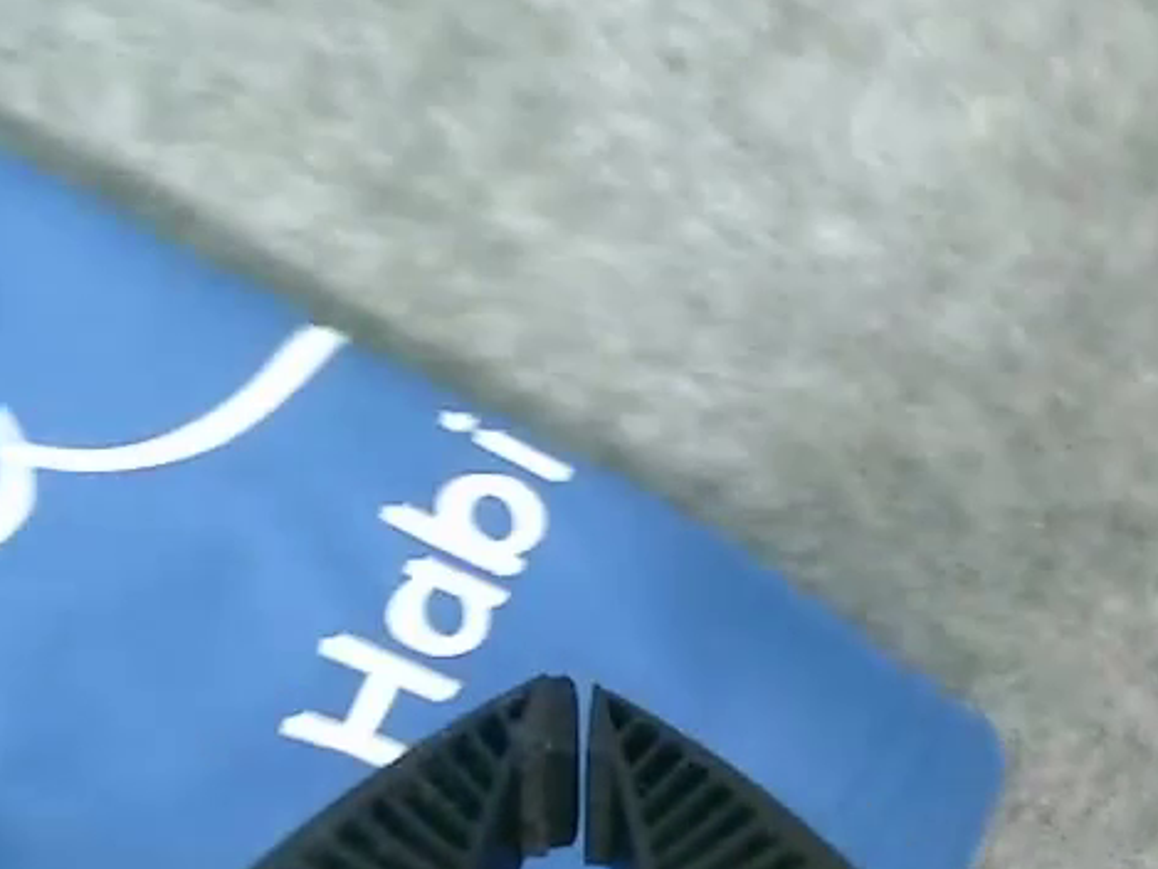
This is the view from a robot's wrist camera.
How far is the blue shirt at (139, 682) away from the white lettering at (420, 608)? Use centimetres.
around 4.2 centimetres
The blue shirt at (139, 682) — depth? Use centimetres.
around 16.4 centimetres
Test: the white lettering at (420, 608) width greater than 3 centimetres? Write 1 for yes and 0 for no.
0
